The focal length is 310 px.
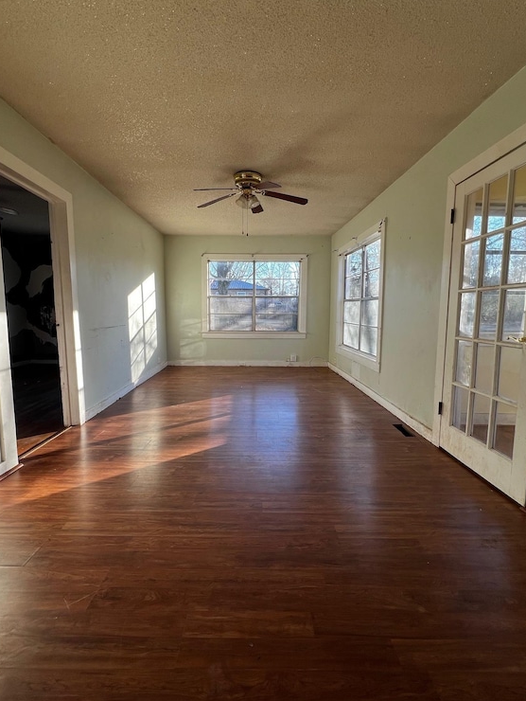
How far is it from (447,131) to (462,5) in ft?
3.79

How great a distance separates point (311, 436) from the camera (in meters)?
2.88

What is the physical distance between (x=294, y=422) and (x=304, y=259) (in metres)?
3.82

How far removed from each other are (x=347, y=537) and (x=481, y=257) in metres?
2.04

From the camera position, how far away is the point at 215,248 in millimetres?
5993

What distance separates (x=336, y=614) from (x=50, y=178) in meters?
3.55

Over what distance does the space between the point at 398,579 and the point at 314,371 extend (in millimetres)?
4597

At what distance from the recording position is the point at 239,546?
1538 mm

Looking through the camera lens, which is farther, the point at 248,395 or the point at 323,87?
the point at 248,395

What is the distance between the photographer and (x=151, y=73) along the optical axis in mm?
1840

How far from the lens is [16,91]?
196 cm

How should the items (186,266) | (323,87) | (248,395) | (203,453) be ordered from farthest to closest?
(186,266)
(248,395)
(203,453)
(323,87)

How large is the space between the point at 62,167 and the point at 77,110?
797 millimetres

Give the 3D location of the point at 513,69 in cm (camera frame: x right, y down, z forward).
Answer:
(148, -166, 179)

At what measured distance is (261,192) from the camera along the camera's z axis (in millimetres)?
3355

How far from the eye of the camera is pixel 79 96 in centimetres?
202

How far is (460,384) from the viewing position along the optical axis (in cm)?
241

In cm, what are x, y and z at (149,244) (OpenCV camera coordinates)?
(-190, -178, 514)

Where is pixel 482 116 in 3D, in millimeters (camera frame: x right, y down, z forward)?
(1517, -1615, 2103)

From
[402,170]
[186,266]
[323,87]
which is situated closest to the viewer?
[323,87]

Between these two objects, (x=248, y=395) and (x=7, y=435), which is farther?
(x=248, y=395)

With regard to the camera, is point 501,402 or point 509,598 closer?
point 509,598

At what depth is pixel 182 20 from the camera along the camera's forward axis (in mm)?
1494
